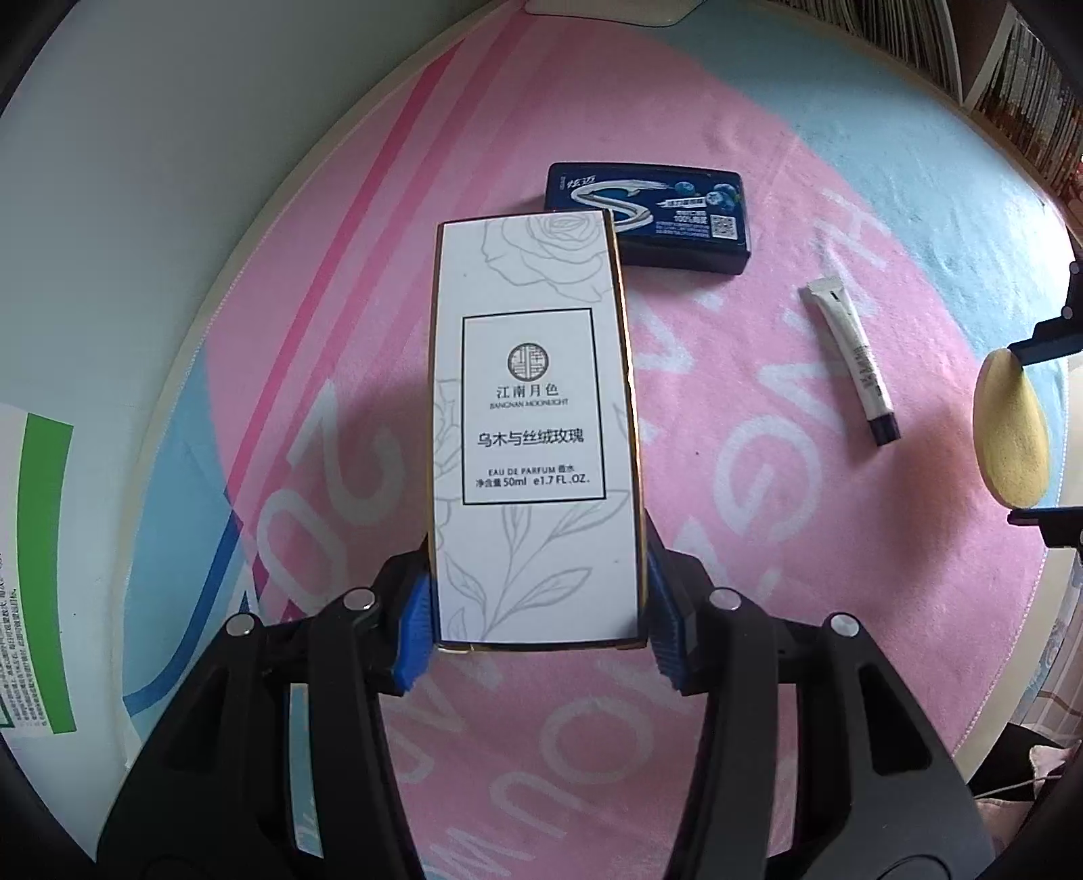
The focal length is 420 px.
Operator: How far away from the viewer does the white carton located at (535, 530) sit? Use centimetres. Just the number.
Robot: 8.4
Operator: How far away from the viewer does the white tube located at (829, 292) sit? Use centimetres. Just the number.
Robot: 14.6
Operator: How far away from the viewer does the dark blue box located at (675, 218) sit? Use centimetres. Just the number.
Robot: 14.3
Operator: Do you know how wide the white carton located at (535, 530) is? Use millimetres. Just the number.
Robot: 45
